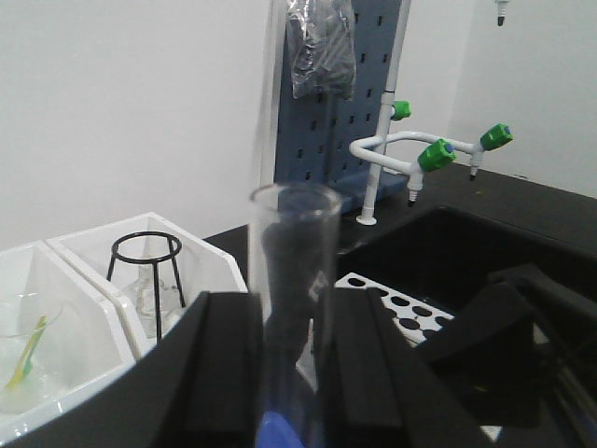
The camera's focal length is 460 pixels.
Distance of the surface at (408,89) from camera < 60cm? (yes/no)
No

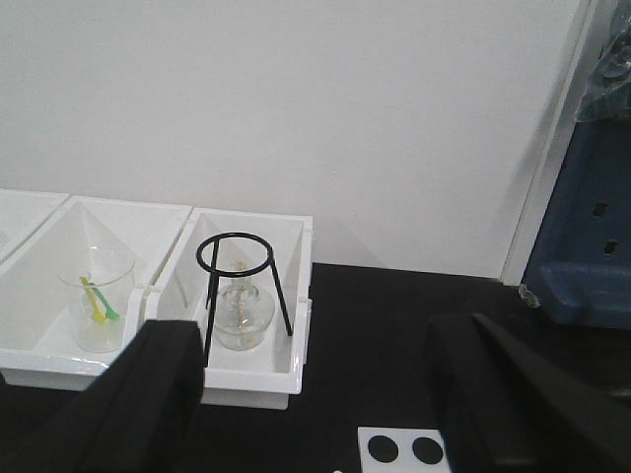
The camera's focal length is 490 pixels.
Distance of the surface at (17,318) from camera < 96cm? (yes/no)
Yes

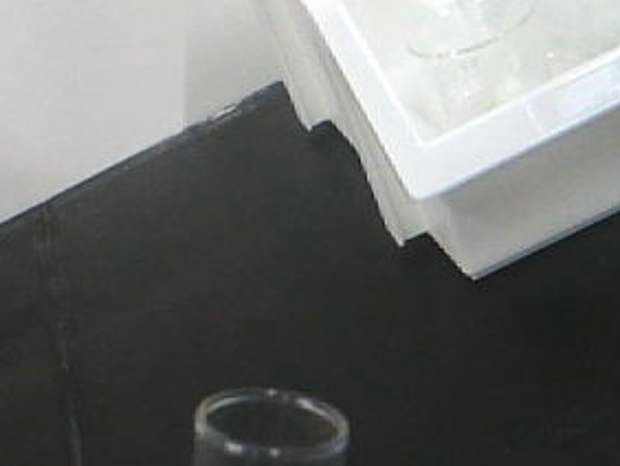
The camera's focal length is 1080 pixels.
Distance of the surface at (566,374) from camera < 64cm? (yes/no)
Yes

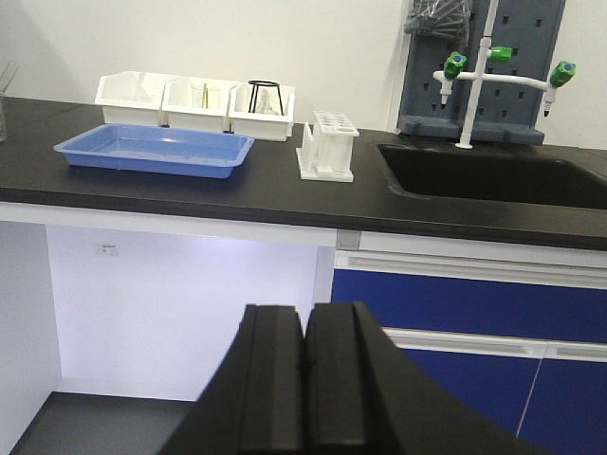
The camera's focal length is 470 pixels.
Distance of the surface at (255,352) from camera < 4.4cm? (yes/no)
No

